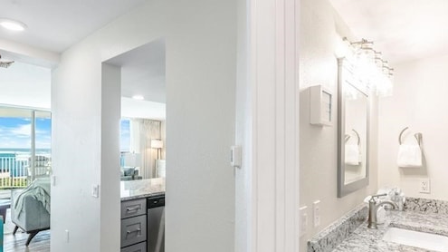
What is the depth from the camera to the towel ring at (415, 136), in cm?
229.3
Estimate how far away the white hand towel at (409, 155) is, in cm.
224.8
